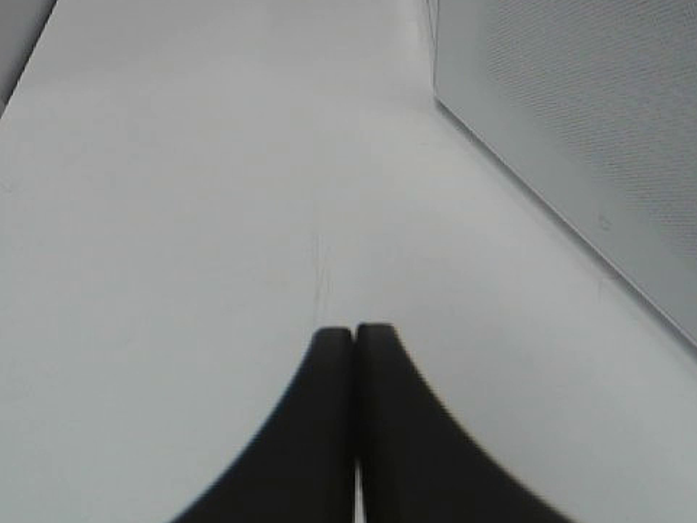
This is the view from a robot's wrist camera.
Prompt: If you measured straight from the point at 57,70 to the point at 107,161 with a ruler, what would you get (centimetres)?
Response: 13.2 cm

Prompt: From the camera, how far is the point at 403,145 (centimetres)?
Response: 50.6 cm

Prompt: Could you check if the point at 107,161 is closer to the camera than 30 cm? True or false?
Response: False

